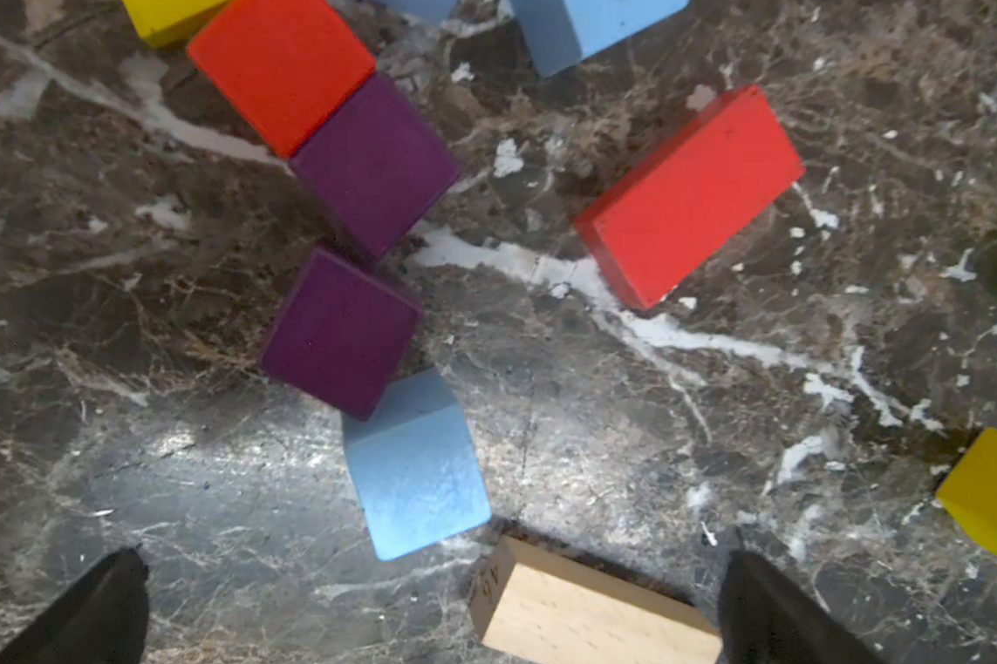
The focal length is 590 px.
Between the claim that the purple cube near x=375, y=162 is further left than the orange-red block near x=724, y=170 and the claim that the orange-red block near x=724, y=170 is further left than the purple cube near x=375, y=162, which is correct, the second claim or the first claim?
a: the second claim
b: the first claim
b
To put the orange-red block near x=724, y=170 at the image centre by turning the camera, should the camera turn right or left?
a: left
b: right
b
